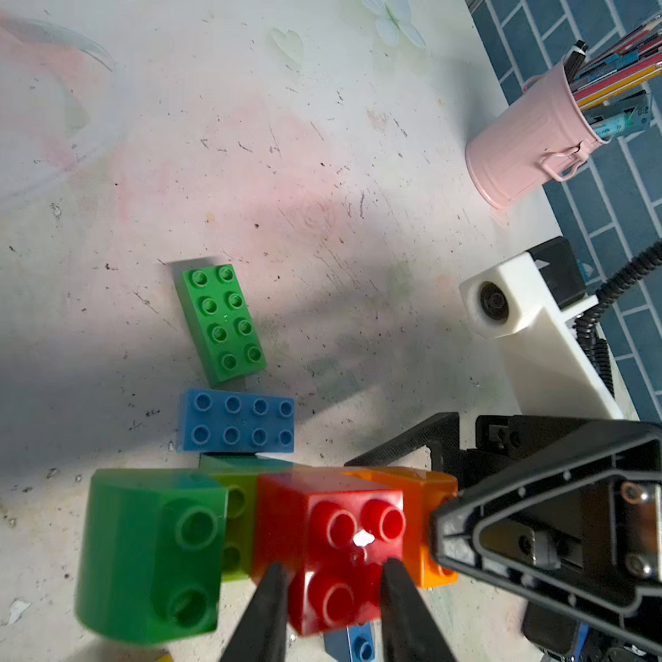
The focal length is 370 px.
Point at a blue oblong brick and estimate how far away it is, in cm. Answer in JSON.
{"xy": [237, 420], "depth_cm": 20.7}
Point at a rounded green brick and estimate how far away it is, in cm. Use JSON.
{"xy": [149, 550], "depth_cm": 8.1}
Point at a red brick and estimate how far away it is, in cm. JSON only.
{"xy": [334, 544], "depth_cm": 9.2}
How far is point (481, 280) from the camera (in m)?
0.16
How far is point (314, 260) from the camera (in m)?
0.29
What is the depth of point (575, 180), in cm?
57.5
